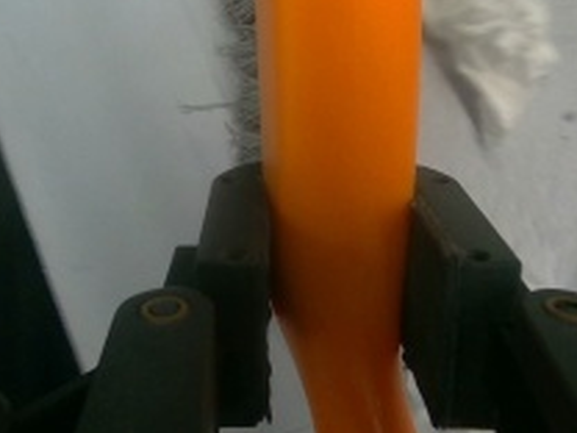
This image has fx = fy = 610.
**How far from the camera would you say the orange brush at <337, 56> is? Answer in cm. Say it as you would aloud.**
eight centimetres

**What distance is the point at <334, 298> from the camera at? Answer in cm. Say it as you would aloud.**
nine centimetres

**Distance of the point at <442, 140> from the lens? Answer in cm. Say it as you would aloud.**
sixteen centimetres

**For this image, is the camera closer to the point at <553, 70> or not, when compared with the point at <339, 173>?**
no

